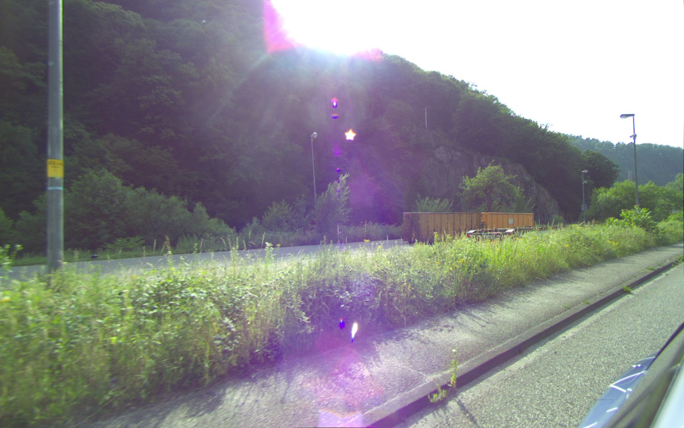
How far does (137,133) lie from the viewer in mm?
73176

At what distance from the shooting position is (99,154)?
196 feet

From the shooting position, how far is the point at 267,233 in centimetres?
2987

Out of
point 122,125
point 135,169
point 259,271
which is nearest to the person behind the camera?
point 259,271

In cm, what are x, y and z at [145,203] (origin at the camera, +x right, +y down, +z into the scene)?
(-1503, -47, 2769)

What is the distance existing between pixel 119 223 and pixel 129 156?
4330cm

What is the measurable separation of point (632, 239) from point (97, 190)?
3270 centimetres

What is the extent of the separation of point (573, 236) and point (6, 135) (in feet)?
236

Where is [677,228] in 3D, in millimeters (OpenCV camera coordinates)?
(19060, 989, 19812)

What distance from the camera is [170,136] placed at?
75522 millimetres

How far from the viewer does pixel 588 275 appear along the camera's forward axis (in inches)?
309

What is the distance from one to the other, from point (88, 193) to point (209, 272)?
1939 centimetres

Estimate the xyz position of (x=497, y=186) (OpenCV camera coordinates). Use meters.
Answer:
(17.84, -2.52, 39.44)

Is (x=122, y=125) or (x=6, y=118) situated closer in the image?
(x=6, y=118)

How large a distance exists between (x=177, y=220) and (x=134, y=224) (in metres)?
3.14

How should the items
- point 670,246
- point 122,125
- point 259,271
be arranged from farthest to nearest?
point 122,125 > point 670,246 > point 259,271

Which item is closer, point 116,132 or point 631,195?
point 631,195

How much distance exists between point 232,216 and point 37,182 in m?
30.9

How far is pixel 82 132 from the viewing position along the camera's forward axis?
6339cm

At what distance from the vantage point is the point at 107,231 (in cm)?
2594

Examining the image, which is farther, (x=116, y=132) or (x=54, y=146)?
(x=116, y=132)

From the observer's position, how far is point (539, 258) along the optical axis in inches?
329

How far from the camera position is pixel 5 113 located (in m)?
58.2
